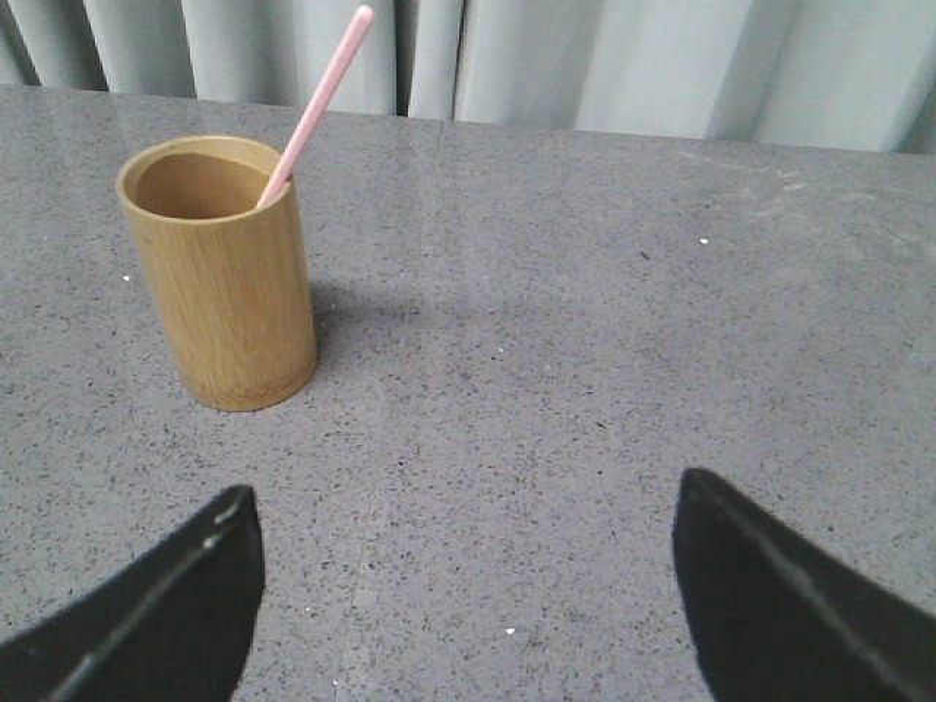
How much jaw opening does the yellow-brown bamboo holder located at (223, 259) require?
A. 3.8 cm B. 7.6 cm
B
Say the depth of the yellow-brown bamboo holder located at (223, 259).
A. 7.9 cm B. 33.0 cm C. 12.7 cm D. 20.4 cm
B
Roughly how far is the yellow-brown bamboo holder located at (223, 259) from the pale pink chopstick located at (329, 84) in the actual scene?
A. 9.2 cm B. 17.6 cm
A
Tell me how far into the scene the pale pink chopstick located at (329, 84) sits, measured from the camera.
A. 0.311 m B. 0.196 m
A
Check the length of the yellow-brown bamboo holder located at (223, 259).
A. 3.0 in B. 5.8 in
B
